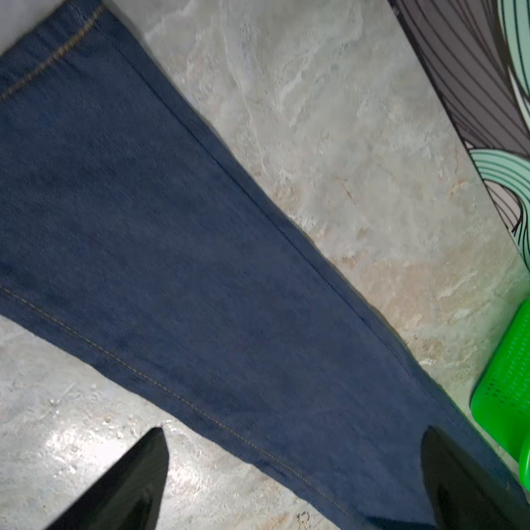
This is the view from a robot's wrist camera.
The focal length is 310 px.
Q1. In a left-to-right scan of the image, is the orange seam stitching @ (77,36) met after or before the midpoint?
A1. before

Q2. Would the orange seam stitching be cut away before the middle if you cropped the photo bit by bit from its left side?
A2. yes

